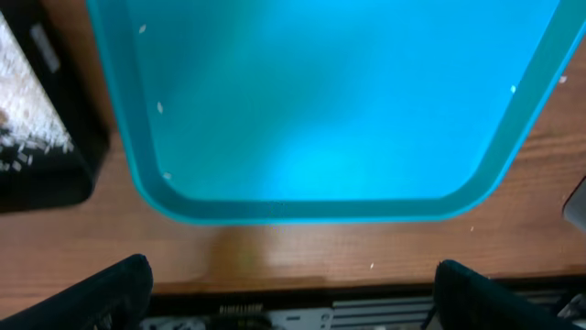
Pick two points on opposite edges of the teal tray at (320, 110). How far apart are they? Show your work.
True size: about 30.2 cm
Edge pixels: (115, 112), (539, 112)
Size in pixels = 539 - 115 = 424 px
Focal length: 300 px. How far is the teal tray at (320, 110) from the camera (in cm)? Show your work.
Distance = focal length * true size / size in pixels = 300 * 30.2 / 424 = 21.4 cm
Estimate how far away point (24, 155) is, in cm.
21.3
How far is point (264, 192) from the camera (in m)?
0.26
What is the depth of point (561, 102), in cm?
24.0
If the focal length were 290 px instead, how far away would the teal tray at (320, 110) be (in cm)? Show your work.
Distance = focal length * true size / size in pixels = 290 * 30.2 / 424 = 20.7 cm
